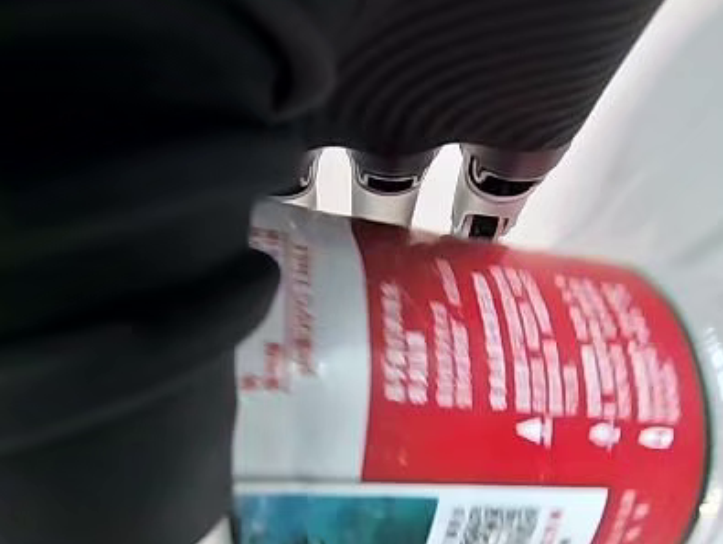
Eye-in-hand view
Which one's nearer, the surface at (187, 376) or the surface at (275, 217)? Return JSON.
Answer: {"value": "surface at (187, 376)"}
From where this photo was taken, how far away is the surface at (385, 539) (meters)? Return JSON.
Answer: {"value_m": 0.081}
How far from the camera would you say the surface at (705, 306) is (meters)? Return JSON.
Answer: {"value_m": 0.108}
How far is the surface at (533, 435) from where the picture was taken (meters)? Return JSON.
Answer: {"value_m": 0.088}
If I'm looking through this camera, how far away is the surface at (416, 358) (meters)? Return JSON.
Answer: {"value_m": 0.085}
